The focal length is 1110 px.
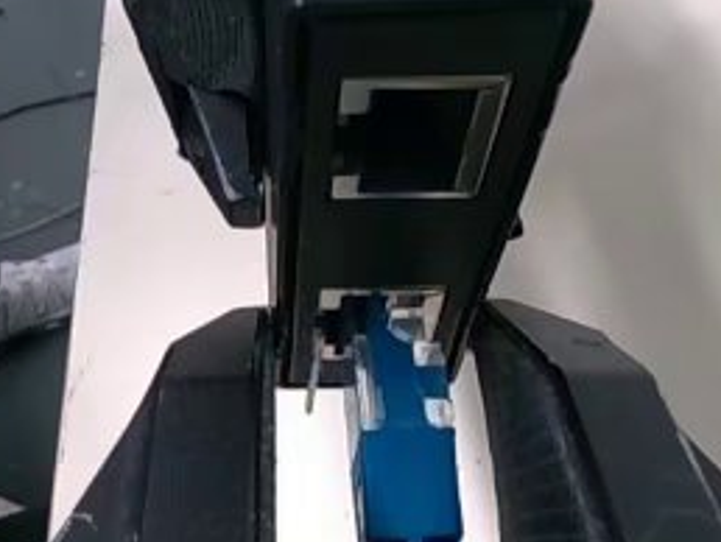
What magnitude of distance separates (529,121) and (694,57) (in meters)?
0.196

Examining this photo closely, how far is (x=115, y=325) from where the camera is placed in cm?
25.8

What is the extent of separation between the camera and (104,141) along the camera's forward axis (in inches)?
11.58

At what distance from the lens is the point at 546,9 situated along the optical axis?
0.231 feet

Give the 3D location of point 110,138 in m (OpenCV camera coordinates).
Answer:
(-0.068, -0.036, 0.294)

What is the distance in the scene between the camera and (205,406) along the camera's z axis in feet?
0.261

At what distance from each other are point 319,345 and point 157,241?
0.576 ft

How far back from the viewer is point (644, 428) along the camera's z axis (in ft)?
0.251

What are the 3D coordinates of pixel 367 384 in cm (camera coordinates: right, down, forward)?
(0.0, 1.0, 9.9)

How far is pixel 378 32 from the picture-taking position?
70 millimetres

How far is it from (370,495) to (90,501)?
0.033 m

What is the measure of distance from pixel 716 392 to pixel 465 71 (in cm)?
15.5

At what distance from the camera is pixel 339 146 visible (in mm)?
79

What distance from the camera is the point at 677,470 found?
0.236 ft

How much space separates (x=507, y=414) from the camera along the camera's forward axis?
9.6cm

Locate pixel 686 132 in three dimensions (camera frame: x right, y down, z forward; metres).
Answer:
(0.071, -0.030, 0.247)

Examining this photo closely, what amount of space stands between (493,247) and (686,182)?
0.538ft

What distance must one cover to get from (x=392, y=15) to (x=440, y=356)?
0.040 meters
